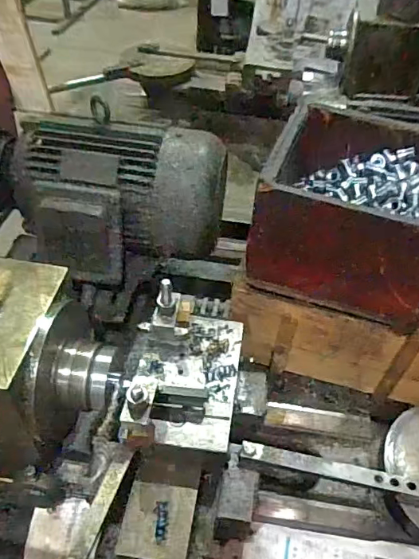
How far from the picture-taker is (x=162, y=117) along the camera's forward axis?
1.323 m

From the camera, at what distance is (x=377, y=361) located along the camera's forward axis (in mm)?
696

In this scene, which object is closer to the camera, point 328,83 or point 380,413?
point 380,413

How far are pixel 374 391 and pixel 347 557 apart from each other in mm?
282

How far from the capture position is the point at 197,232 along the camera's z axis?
0.743m

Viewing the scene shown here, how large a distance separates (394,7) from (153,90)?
22.87 inches

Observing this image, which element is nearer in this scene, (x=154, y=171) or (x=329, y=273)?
(x=329, y=273)

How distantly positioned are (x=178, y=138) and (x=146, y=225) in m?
0.133

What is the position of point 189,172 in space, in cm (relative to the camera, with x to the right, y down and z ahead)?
(-2.9, -14.7, 70.9)

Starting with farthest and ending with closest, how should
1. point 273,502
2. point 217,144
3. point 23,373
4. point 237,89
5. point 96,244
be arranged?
point 237,89, point 217,144, point 96,244, point 273,502, point 23,373

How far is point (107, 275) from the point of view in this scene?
706 mm

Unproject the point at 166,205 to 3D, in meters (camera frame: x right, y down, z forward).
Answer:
(-0.061, -0.102, 0.708)

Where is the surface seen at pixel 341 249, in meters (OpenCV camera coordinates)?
(0.160, -0.034, 0.592)

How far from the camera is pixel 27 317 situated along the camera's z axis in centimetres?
45.6

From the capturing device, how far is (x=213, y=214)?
74.7cm

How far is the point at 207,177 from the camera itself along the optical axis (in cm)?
70.2

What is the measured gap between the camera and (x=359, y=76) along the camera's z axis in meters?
1.219

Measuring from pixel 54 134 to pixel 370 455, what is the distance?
0.613 meters

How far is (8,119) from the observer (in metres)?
0.968

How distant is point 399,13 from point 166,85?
0.550 metres

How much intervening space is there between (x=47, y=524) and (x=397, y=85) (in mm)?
1172

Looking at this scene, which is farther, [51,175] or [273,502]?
[51,175]

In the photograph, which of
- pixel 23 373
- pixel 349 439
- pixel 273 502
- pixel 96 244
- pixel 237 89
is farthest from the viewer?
pixel 237 89
